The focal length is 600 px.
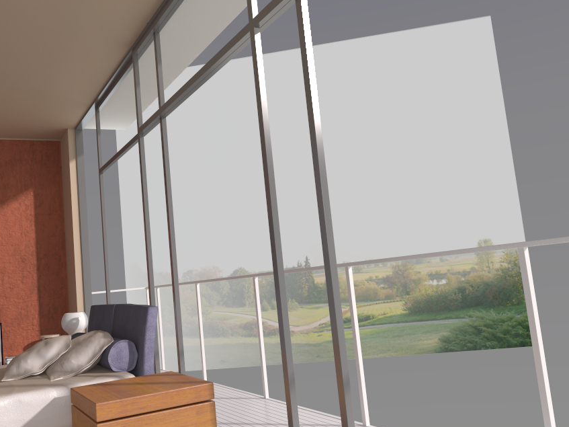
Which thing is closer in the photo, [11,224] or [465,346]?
[11,224]

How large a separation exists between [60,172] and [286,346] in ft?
19.2

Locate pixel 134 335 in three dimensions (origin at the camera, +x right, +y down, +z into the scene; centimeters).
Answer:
(-95, 77, 376)

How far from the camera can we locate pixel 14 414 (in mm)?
3097

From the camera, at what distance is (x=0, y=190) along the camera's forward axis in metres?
7.49

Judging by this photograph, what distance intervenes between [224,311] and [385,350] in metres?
6.56

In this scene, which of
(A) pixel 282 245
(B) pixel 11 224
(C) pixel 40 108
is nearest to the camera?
(C) pixel 40 108

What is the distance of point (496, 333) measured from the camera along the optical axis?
73.4ft

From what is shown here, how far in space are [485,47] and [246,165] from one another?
1049cm

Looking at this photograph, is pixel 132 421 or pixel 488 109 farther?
pixel 488 109

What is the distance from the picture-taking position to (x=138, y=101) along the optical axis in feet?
16.8

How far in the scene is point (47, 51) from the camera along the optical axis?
507 cm

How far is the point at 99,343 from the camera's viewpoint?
145 inches

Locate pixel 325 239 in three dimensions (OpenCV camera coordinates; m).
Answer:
(0.19, 0.12, 2.72)

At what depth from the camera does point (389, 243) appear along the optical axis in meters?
23.3

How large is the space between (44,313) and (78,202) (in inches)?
59.1

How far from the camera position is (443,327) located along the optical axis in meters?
22.7

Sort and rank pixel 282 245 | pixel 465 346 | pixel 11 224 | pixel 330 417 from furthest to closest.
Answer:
1. pixel 282 245
2. pixel 465 346
3. pixel 11 224
4. pixel 330 417

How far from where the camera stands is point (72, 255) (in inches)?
291

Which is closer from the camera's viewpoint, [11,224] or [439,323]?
[11,224]

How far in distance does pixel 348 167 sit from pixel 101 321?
19833 mm

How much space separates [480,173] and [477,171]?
0.41ft

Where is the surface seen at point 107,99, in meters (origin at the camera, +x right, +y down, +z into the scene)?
(-1.88, -1.21, 6.26)
